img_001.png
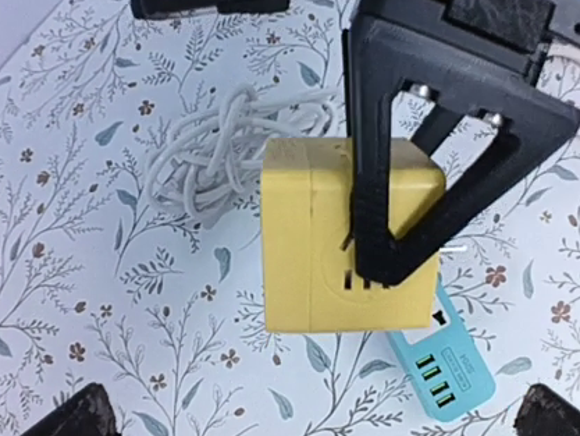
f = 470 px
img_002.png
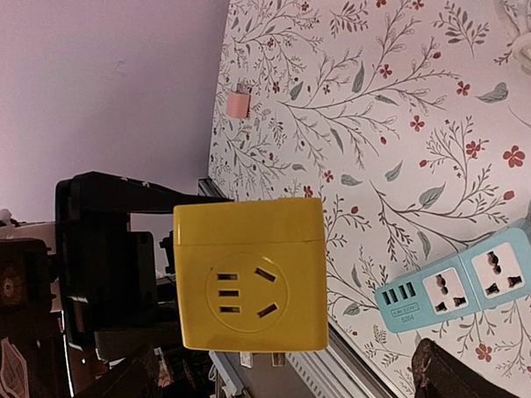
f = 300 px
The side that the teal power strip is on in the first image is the right.
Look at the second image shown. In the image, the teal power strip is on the right.
